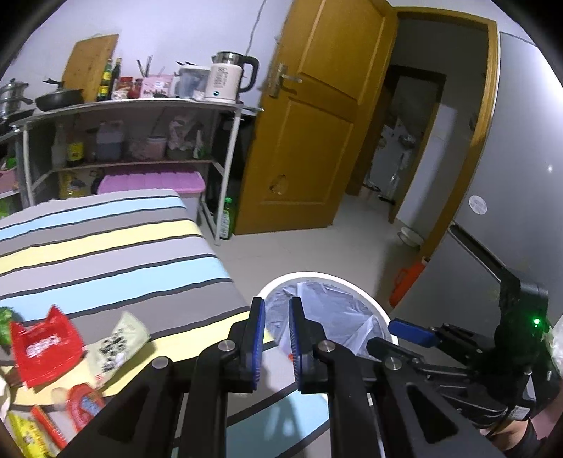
(1) distance camera the surface at (295, 248)
Use metres.
Solution: 1.35
(2) Depth reading at the surface at (132, 163) in metres?
Solution: 0.89
(3) Find the distance between the surface at (410, 190) and the camera. Use metres.
Solution: 2.16
(4) Distance of the surface at (252, 225) from the lens in metres?
Solution: 1.30
(5) Can you estimate how far the surface at (366, 250) is from the surface at (295, 248) in metres?
Solution: 0.63
(6) is the surface at (430, 267) more distant from the lens than the surface at (366, 250)
Answer yes or no.
Solution: no
